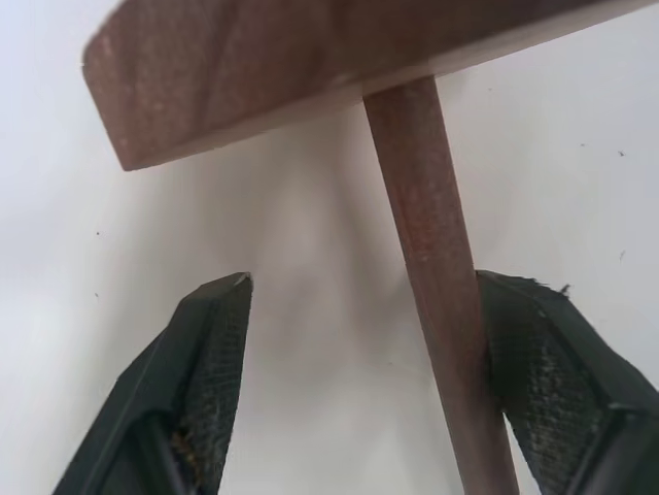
Point to the wooden pole, then give the depth in millimetres. column 432, row 310, 81 mm
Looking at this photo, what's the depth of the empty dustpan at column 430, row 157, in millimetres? I can't see the empty dustpan here.
